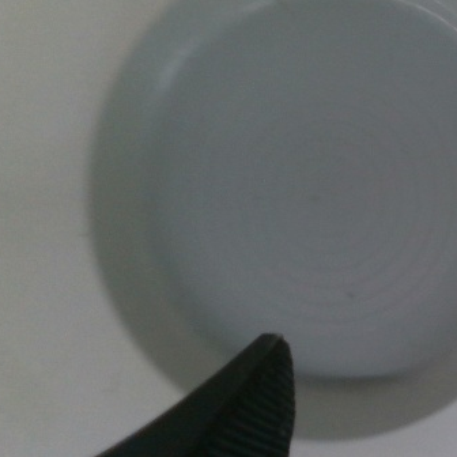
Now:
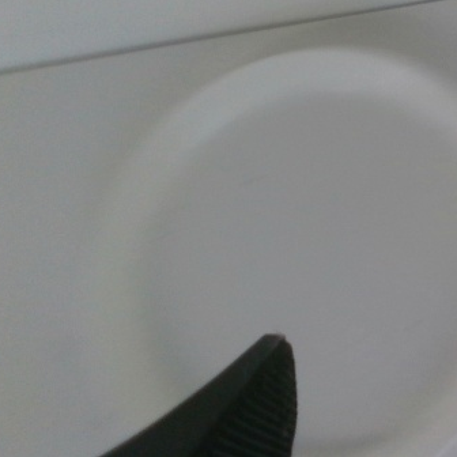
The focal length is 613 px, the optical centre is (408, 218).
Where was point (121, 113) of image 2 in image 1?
out of view
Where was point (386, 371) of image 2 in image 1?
out of view
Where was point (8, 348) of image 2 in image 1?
out of view
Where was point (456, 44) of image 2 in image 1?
out of view
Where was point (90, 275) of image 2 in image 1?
out of view
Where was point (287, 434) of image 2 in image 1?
on the gripper
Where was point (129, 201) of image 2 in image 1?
out of view
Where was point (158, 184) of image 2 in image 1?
out of view
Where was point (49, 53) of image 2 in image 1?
out of view
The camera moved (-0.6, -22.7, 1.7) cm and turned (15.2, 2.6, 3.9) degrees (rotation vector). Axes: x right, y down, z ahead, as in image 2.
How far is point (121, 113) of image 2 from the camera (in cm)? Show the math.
In image 1: out of view, so can't triangulate
Estimated depth ≈ 30.5 cm
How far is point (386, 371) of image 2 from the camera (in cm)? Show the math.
In image 1: out of view, so can't triangulate
Estimated depth ≈ 26.0 cm
